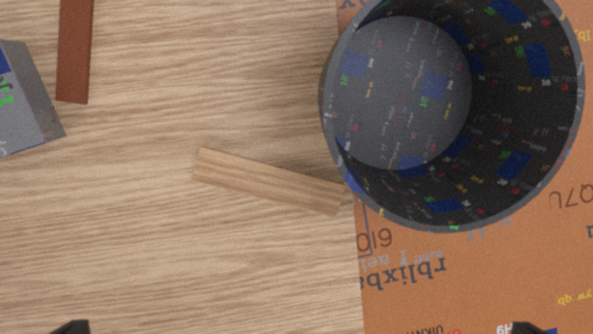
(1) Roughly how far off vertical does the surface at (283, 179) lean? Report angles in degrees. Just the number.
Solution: 90
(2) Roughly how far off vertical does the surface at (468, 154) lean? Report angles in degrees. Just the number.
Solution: 7
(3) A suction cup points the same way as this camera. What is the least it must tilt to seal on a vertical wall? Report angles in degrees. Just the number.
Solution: 77
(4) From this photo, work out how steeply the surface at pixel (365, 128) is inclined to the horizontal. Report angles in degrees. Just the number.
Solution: 0
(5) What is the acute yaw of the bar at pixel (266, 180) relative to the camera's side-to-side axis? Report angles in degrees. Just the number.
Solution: 16
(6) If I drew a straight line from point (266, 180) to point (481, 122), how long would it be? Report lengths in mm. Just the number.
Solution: 138
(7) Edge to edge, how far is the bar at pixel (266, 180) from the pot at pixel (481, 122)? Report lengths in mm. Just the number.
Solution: 14
